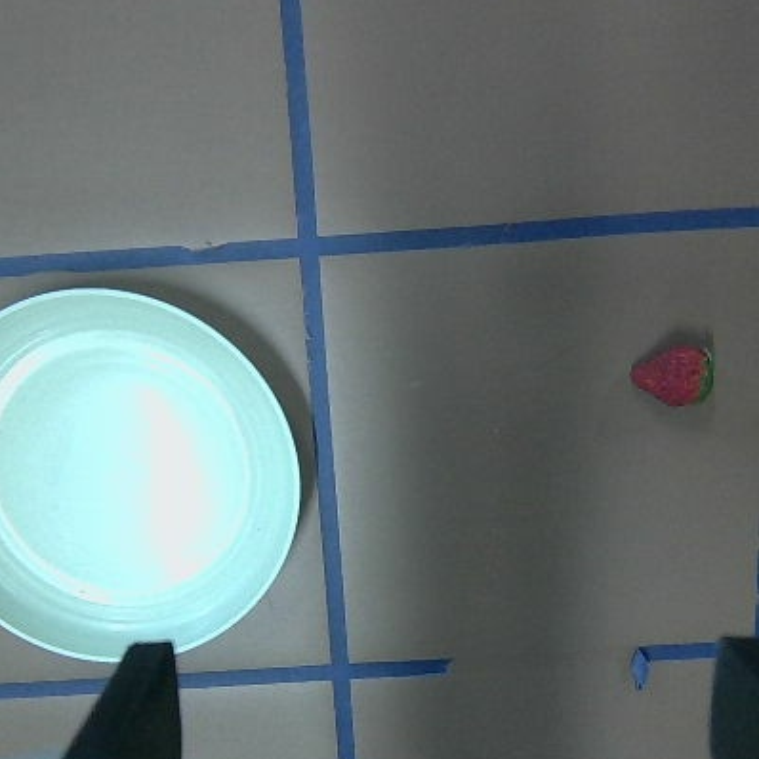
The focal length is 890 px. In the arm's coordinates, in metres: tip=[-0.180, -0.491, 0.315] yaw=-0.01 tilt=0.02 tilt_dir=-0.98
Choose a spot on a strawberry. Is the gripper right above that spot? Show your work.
Strawberry: pixel (676, 376)
Going straight down, the gripper lands at: (408, 389)
Error right in the image ≈ 0.130 m
Error up in the image ≈ 0.008 m
Image right, in the arm's axes = (cos(yaw), sin(yaw)) = (cos(-0.01), sin(-0.01)) = (1.000, -0.010)
Image up, in the arm's axes = (-sin(yaw), cos(yaw)) = (0.010, 1.000)
Move = error right × image right + error up × image up = 0.130 × (1.000, -0.010) + 0.008 × (0.010, 1.000) = (0.130, 0.007) m
Target = tip + move = (-0.180, -0.491) + (0.130, 0.007) = (-0.050, -0.484) m
Length of the move = √(0.130² + 0.007²) = 0.130 m
Lined up (within 0.02 m)? 0.130 ≥ 0.02, so no
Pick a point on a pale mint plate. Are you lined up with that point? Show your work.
Pale mint plate: pixel (107, 475)
Going straight down, the gripper lands at: (408, 389)
Error right in the image ≈ -0.160 m
Error up in the image ≈ -0.044 m
Image right, in the arm's axes = (cos(yaw), sin(yaw)) = (cos(-0.01), sin(-0.01)) = (1.000, -0.010)
Image up, in the arm's axes = (-sin(yaw), cos(yaw)) = (0.010, 1.000)
Move = error right × image right + error up × image up = -0.160 × (1.000, -0.010) + (-0.044) × (0.010, 1.000) = (-0.160, -0.042) m
Target = tip + move = (-0.180, -0.491) + (-0.160, -0.042) = (-0.340, -0.533) m
Length of the move = √((-0.160)² + (-0.042)²) = 0.165 m
Lined up (within 0.02 m)? 0.165 ≥ 0.02, so no
